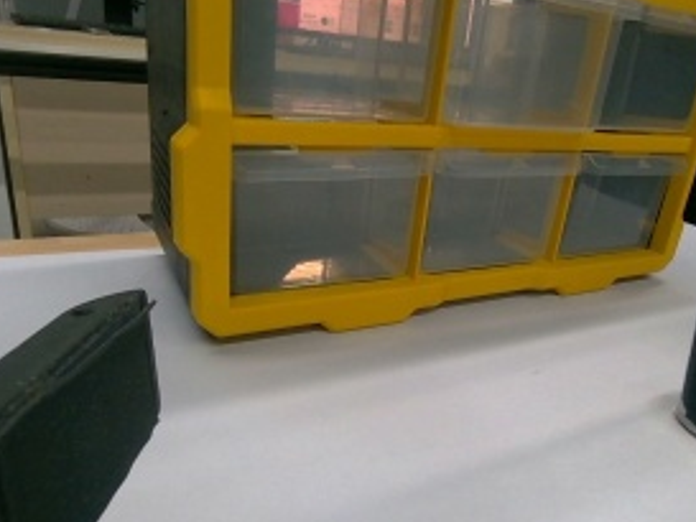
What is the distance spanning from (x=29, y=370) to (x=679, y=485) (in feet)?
0.824

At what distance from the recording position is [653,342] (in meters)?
0.349

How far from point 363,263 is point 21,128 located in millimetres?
1205

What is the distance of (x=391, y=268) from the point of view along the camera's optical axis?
1.117 ft

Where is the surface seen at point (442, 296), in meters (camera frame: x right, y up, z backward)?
(0.061, -0.023, -0.354)

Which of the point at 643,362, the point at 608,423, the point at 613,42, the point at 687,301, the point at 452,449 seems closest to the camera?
the point at 452,449

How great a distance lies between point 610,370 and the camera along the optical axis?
1.016ft

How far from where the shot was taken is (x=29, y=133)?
125.4 cm

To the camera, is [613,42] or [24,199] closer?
[613,42]

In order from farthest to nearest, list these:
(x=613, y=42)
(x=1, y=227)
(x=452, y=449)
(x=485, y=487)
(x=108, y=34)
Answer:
(x=108, y=34), (x=1, y=227), (x=613, y=42), (x=452, y=449), (x=485, y=487)

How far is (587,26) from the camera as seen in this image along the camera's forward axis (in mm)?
331

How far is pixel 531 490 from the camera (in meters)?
0.216

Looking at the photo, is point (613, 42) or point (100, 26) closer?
point (613, 42)

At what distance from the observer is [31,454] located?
0.204 feet

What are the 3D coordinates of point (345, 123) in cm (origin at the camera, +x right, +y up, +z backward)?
(-0.1, 6.9, -28.1)

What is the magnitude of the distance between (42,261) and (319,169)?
0.227 meters

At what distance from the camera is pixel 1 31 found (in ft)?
3.671

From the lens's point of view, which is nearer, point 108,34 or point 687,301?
point 687,301

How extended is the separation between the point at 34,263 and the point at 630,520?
380 mm

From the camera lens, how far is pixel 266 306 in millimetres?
296

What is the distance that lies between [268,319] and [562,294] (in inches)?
9.01

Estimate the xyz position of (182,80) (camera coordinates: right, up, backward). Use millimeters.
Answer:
(-79, 86, -267)

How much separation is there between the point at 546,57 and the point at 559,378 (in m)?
0.187
